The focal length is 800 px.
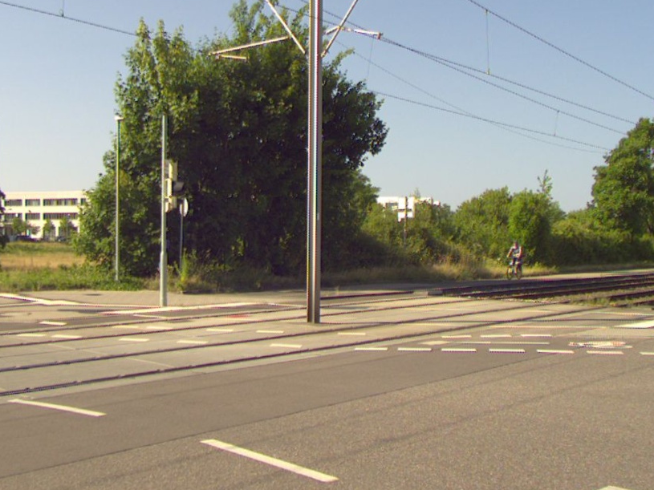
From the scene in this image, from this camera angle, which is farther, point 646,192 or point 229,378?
point 646,192

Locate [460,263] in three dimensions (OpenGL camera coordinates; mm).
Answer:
(6379, -885, -40385)

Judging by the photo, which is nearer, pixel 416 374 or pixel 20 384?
pixel 20 384

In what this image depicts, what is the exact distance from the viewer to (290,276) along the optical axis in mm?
30019

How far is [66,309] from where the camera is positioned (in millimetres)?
17390

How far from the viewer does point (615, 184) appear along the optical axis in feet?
206

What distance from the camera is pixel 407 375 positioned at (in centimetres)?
962

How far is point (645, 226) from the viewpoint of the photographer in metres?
63.9

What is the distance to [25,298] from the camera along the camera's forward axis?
19.7 meters

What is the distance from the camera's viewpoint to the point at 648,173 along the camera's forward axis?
202ft

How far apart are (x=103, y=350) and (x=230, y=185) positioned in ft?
57.3

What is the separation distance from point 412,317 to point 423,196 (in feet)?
94.2

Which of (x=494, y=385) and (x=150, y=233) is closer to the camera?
(x=494, y=385)

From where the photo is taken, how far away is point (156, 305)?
62.1 feet

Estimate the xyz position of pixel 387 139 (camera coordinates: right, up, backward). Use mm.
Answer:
(2382, 4126, -33042)

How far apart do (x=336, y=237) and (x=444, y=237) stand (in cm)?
966

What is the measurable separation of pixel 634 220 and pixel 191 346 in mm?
56439

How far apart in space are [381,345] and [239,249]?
2351cm

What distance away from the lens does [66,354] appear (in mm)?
11184

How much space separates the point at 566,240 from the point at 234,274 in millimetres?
31238

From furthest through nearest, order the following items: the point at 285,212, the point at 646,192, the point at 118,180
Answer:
the point at 646,192 → the point at 285,212 → the point at 118,180

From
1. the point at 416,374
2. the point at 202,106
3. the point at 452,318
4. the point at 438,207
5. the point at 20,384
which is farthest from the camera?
the point at 438,207

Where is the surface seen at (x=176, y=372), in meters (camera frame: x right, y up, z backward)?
(-1.91, -1.56, -9.96)
